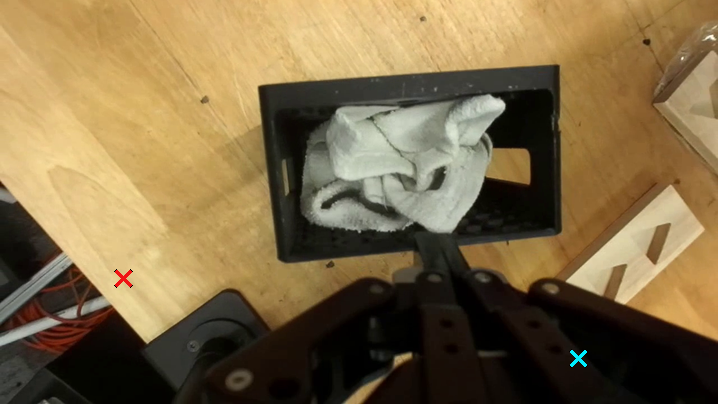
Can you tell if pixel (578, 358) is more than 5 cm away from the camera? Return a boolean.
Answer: True
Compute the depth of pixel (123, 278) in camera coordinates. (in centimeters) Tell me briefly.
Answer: Maybe 30.7 cm.
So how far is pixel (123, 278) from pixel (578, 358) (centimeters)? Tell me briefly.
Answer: The distance is about 31.5 cm.
